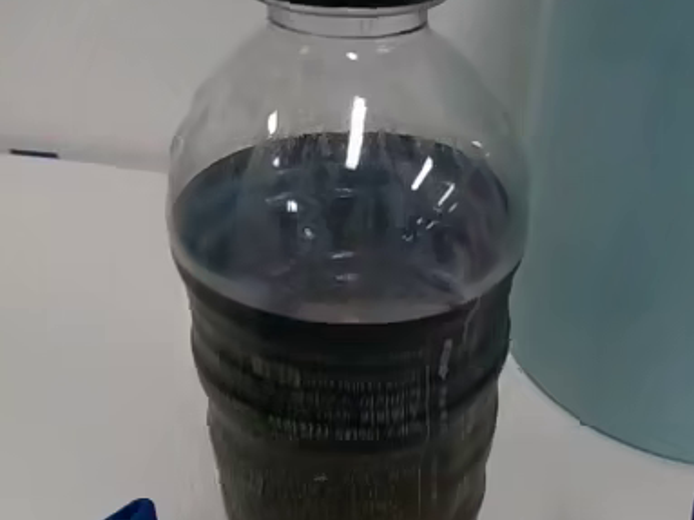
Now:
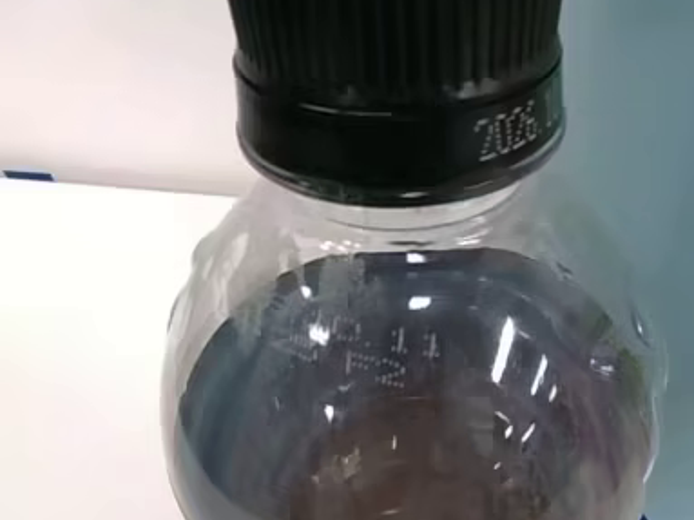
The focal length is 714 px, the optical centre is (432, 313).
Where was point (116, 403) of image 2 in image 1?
[148, 342]
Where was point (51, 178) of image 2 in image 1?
[56, 156]
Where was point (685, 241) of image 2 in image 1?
[661, 171]
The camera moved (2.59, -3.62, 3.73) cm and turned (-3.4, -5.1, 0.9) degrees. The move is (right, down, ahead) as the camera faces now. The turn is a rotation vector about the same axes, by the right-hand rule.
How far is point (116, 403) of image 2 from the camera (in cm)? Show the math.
In image 1: (148, 342)
Lens distortion: small
Corrected for the turn = (148, 342) rotated by (3.4, 5.1, -0.9) degrees = (220, 303)
Shift in x = 220 - 116 = 104 px
Pixels from centre = 220 - 432 = -212 px
Depth = (focal length × move right - pixels from centre × move ahead) / shift = (714 × 2.59 - (-212) × 3.73) / 104 = (1849.26 - (-790.76)) / 104 = 2640.02 / 104 = 25.4 cm
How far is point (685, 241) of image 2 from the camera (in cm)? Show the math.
In image 1: (661, 171)
Lens distortion: small
Corrected for the turn = (661, 171) rotated by (3.4, 5.1, -0.9) degrees = (734, 116)
Shift in y = 116 - 241 = -125 px
Pixels from centre = 116 - 313 = -197 px
Depth = (focal length × move down - pixels from centre × move ahead) / shift = (714 × (-3.62) - (-197) × 3.73) / (-125) = (-2584.68 - (-734.81)) / (-125) = -1849.87 / (-125) = 14.8 cm
